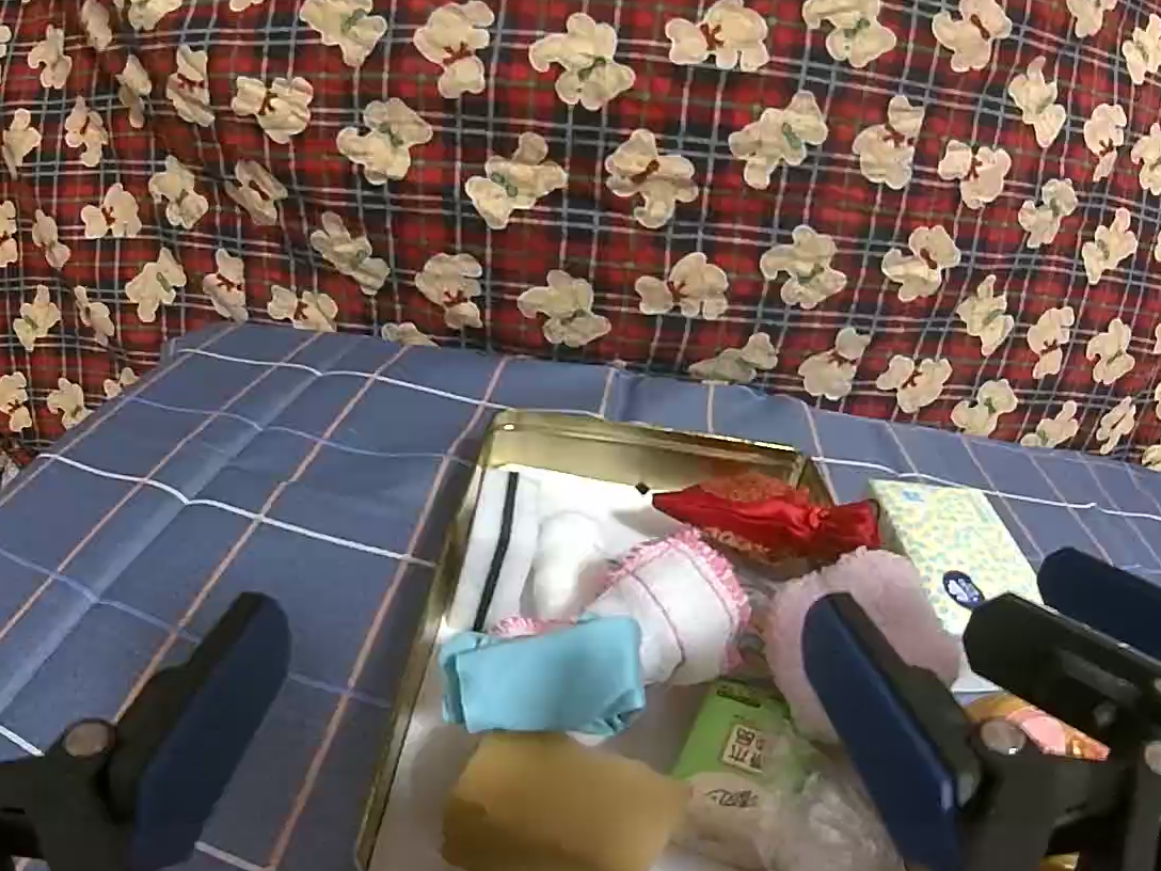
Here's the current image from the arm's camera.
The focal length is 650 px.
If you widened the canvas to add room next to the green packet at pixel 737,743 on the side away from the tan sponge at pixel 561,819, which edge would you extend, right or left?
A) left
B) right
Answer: B
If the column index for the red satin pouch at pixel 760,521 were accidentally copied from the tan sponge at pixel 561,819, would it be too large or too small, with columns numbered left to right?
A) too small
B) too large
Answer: A
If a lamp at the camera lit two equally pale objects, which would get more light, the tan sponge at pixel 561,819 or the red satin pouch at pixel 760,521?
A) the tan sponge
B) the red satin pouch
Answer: A
